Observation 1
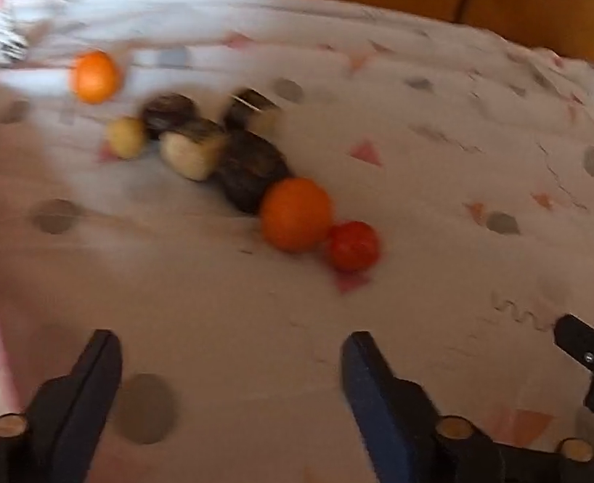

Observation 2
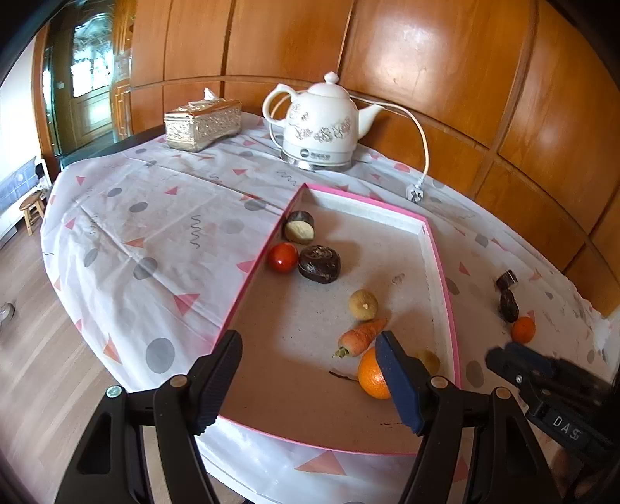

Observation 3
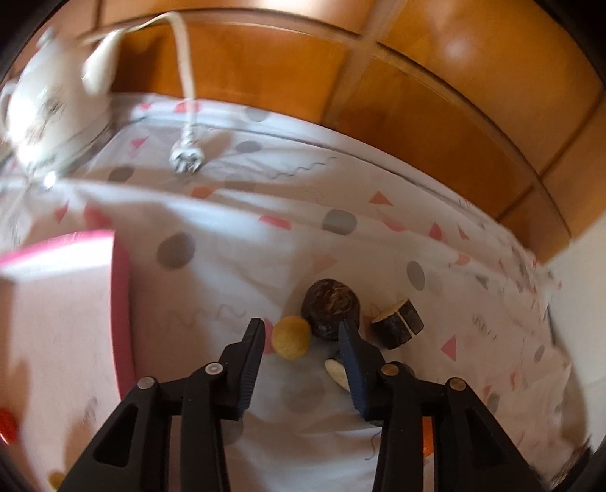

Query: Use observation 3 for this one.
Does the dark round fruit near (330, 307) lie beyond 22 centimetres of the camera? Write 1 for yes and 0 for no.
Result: 0
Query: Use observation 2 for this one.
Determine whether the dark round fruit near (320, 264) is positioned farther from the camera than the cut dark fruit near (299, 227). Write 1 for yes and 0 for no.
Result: 0
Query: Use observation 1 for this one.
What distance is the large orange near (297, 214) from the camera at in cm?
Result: About 23.4 centimetres
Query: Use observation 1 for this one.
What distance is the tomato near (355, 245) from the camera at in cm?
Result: About 23.4 centimetres
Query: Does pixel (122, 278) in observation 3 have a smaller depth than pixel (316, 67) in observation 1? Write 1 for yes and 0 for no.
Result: 1
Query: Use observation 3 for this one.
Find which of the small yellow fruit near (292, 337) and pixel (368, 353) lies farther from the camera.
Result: The small yellow fruit near (292, 337)
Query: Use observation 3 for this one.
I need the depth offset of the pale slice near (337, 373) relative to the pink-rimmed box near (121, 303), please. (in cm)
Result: About 3.4 centimetres
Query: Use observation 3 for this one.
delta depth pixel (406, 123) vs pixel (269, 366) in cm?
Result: About 10.4 centimetres
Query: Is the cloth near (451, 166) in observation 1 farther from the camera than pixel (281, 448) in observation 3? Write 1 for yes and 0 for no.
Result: 1
